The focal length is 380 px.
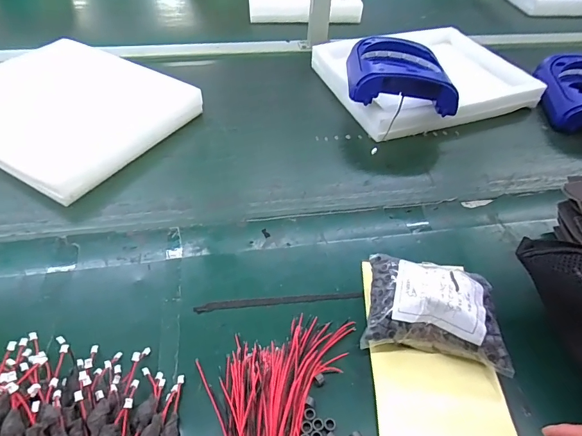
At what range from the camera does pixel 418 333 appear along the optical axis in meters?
0.373

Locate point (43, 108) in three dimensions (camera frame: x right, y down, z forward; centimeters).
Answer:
(-42.0, -18.5, 64.9)

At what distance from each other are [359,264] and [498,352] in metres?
0.165

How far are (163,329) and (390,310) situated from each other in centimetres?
23.0

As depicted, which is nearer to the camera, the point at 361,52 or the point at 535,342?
the point at 535,342

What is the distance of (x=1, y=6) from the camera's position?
1.067m

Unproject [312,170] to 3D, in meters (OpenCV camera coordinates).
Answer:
(0.034, -0.074, 0.594)

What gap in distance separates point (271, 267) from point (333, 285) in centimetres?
7.7

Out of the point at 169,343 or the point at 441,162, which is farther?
the point at 441,162

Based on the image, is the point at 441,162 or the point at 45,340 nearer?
the point at 45,340

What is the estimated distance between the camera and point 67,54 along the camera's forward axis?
69.7 cm

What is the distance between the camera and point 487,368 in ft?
1.203

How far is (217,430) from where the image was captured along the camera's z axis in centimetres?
33.2

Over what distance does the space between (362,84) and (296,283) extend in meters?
0.331

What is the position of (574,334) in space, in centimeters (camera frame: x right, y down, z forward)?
(26.5, 10.9, 35.9)

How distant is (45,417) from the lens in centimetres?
28.9

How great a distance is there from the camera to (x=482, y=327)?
35.6 centimetres

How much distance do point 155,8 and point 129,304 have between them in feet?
3.895

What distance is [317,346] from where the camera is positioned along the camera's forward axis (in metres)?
0.383

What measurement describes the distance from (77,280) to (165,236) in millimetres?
107

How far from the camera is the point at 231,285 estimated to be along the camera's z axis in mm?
436

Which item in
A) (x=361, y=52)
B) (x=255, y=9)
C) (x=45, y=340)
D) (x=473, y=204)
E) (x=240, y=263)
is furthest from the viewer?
(x=255, y=9)

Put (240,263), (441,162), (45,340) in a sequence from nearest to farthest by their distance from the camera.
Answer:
(45,340), (240,263), (441,162)
